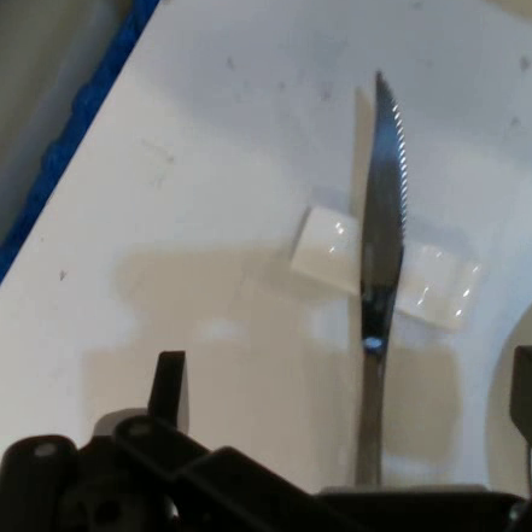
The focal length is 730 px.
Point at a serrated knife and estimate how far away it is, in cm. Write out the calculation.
Pixel: (380, 279)
Opposite edges: (360, 279), (399, 281)
Span in the image = sqrt((399 - 360)**2 + (281 - 279)**2) = 39 px
Actual span ~ 1.6 cm
Depth = focal length * actual span / span in the image = 730 * 1.6 / 39 = 29.9 cm
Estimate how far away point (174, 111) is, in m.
0.354
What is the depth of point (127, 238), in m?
0.353
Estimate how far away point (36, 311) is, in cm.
36.0
